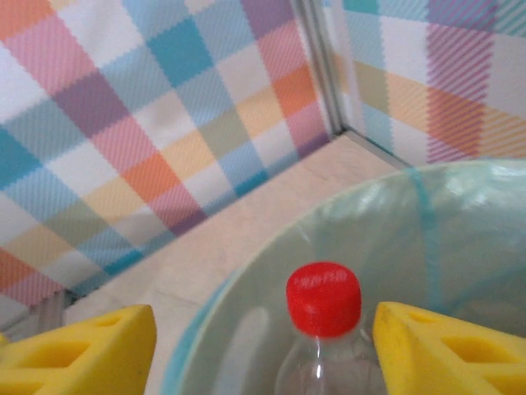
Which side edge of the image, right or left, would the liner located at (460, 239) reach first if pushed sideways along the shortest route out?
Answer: Right.
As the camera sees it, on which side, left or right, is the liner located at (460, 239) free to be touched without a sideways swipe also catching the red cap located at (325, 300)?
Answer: Right.
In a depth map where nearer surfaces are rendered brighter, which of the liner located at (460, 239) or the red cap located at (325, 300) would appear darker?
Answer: The liner.
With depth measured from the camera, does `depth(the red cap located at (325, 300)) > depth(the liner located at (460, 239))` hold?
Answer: No.
